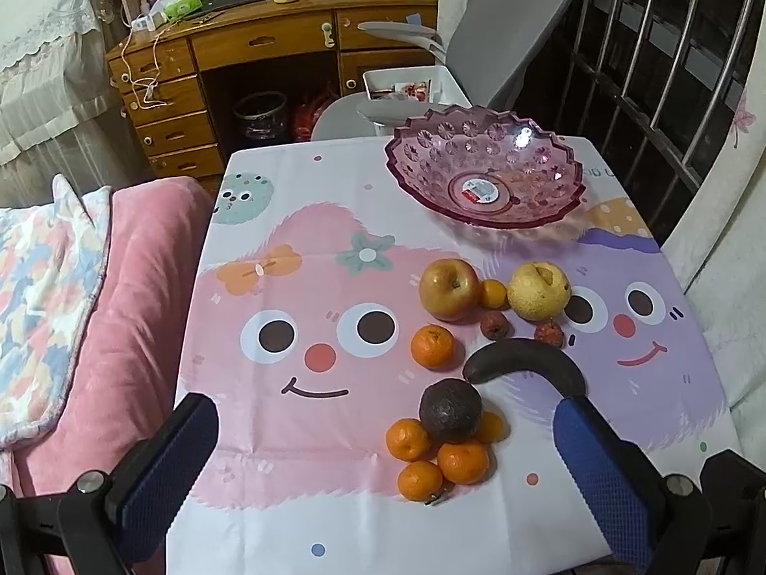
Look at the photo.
the yellow pear at (536,291) depth from viewpoint: 391mm
further back: the apple at (449,287) or the dark avocado at (449,405): the apple
grip width for the apple at (449,287): 63mm
